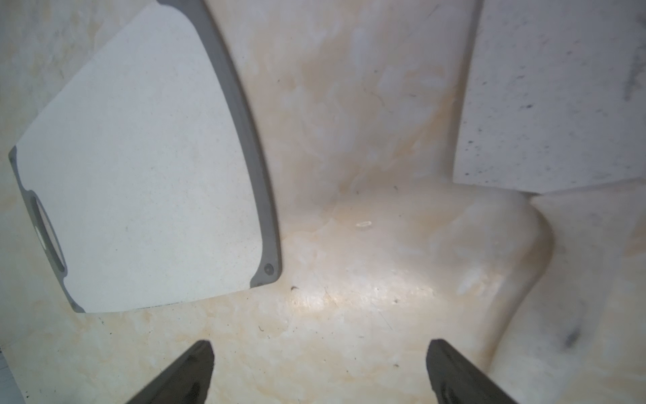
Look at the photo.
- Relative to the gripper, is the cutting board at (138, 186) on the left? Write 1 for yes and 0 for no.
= 1
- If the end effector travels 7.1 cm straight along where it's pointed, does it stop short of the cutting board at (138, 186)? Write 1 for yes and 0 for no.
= 1
